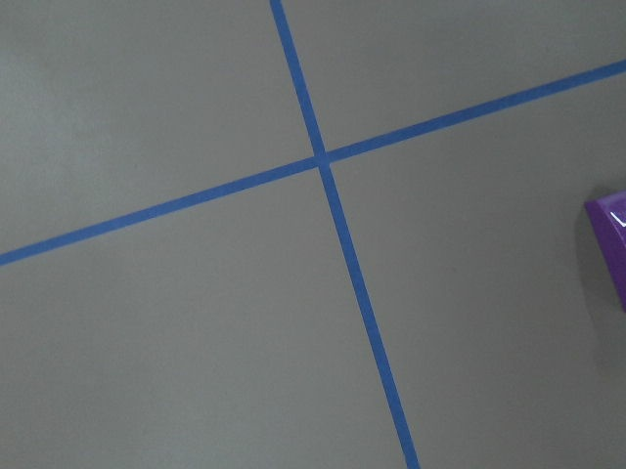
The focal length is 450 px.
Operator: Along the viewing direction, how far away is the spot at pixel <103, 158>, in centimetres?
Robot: 40.5 centimetres
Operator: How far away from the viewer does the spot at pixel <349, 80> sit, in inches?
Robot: 15.4 inches
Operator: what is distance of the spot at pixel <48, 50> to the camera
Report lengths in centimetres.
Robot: 41.3 centimetres
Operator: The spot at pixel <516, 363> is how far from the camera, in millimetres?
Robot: 371 millimetres
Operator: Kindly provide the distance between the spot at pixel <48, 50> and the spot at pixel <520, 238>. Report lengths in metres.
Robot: 0.448 metres
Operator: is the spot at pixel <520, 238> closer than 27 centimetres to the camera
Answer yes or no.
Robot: No
